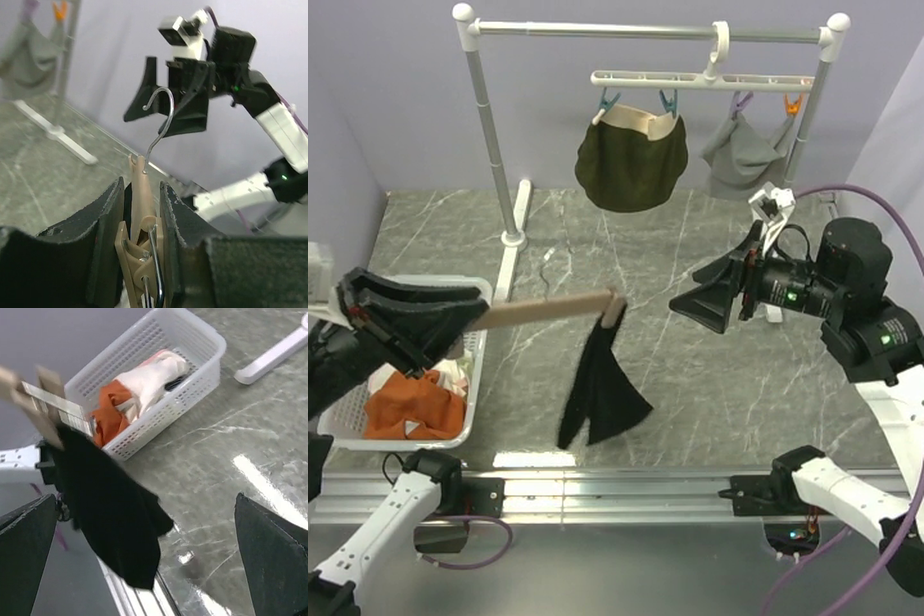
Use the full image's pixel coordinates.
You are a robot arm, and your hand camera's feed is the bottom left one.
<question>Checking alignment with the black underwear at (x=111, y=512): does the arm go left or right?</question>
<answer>Left</answer>
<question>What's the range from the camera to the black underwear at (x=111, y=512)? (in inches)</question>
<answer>Approximately 10.0 inches</answer>
